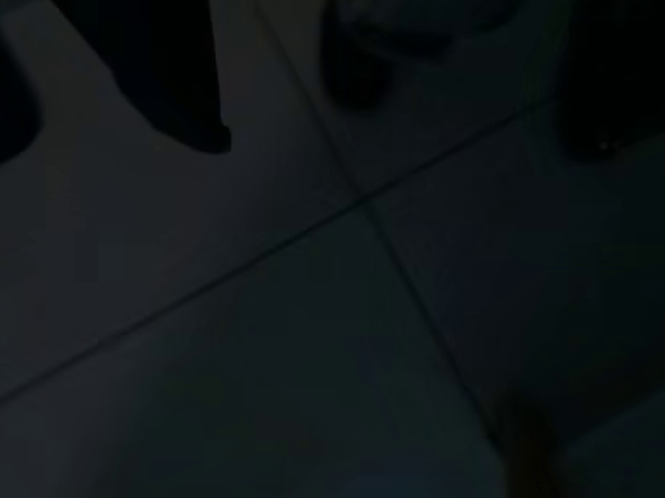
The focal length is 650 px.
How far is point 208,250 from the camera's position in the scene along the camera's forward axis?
61.5 cm

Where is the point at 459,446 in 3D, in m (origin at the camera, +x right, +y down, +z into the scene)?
(0.125, 0.193, 0.639)

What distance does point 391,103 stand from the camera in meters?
0.603

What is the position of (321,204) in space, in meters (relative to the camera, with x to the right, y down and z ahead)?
(-0.010, -0.042, 0.612)

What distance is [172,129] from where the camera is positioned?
9.9 cm

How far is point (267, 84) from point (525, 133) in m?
0.249

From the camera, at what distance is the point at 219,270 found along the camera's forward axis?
24.30 inches

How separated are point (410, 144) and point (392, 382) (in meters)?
0.230

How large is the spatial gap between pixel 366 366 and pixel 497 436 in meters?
0.148

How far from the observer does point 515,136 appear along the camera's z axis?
610 millimetres

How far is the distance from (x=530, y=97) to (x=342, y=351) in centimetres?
30.3

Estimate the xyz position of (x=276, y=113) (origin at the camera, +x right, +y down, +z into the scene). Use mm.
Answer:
(-51, -126, 601)

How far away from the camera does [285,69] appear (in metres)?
0.596

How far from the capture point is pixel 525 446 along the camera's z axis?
56.7cm

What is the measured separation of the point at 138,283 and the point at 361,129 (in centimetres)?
25.5

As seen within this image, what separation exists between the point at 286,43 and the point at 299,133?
8.4 centimetres

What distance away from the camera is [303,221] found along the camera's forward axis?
2.012ft

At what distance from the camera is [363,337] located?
0.627 metres
